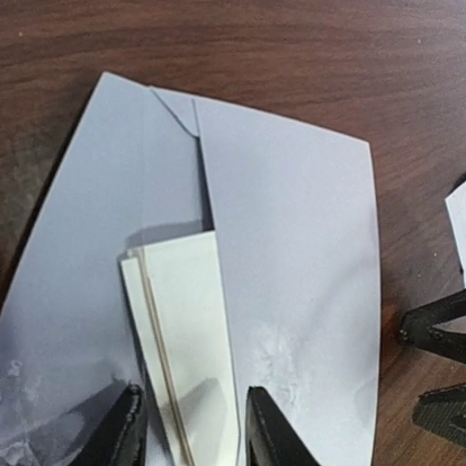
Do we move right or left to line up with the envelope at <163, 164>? left
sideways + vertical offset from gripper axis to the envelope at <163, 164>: 10 mm to the left and 51 mm up
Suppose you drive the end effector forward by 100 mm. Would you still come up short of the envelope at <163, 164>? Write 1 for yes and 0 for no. 0
